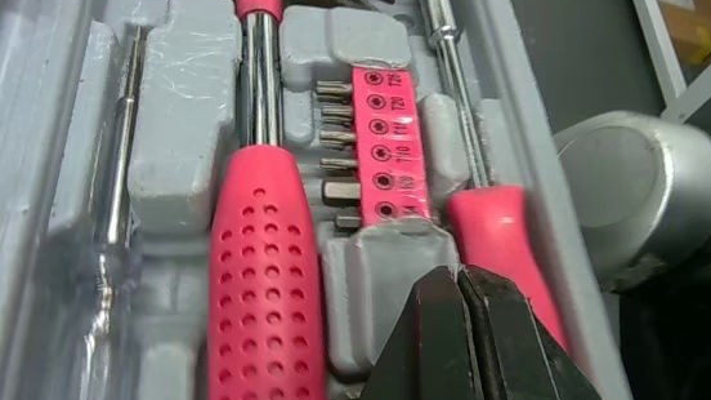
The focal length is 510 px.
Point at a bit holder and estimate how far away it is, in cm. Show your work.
Position in the image: (383, 142)
Opposite edges: (356, 147), (420, 138)
Size in the image = √((420 - 356)² + (147 - 138)²) = 65 px
Physical size ≈ 1.6 cm
Distance from the camera = focal length × physical size / size in the image = 510 × 1.6 / 65 = 12.6 cm
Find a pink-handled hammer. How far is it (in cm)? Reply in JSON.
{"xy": [264, 297], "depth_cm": 9.3}
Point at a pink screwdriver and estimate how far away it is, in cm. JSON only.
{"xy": [496, 234], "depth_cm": 11.3}
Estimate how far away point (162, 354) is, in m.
0.092
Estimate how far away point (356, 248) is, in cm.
10.2
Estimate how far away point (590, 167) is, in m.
0.273
